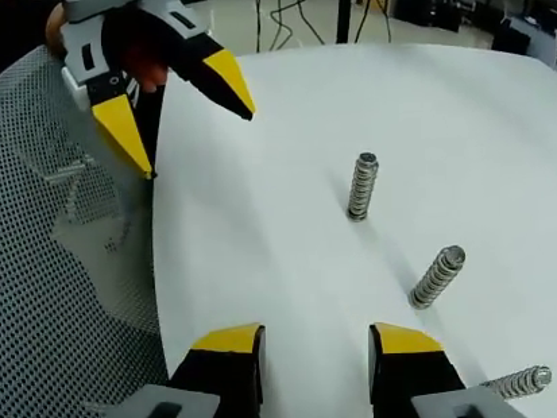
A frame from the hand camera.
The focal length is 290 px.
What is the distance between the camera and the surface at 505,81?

Around 42.3 centimeters

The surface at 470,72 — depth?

Around 43.9 centimeters

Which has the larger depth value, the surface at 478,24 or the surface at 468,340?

The surface at 478,24

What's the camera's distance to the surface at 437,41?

Around 302.4 centimeters

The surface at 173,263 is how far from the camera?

Around 20.6 centimeters

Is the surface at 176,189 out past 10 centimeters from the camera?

Yes

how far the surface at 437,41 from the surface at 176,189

Around 427.1 centimeters

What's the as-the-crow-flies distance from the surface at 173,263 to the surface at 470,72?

Around 61.5 centimeters

